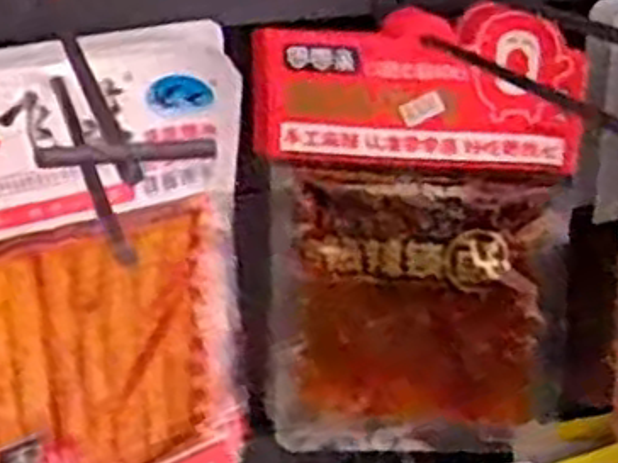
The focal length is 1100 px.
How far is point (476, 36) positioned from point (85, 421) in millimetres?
264

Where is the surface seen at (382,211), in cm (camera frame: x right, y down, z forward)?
(3.9, -1.1, 57.4)

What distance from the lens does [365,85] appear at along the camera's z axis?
55.2 centimetres

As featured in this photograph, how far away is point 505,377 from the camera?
0.607 meters

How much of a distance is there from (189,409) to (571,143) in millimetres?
238

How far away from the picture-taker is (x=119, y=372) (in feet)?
1.762

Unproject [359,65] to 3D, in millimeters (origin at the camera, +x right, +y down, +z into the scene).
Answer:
(25, -83, 547)

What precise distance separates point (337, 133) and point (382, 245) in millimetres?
66

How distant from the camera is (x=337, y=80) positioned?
1.809 ft

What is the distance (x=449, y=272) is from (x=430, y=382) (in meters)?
0.069

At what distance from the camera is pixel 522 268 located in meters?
0.580

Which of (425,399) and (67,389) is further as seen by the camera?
(425,399)

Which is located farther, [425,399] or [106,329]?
[425,399]

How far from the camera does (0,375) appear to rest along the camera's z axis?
502mm

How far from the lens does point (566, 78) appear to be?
1.725 feet

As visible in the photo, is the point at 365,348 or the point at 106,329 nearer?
the point at 106,329

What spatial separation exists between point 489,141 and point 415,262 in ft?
0.249

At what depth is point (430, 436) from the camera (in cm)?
61.9

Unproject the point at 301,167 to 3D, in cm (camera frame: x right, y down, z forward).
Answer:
(-0.4, -3.4, 57.5)

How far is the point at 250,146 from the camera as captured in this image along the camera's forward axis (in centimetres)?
58.6

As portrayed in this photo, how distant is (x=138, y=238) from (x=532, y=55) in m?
0.206
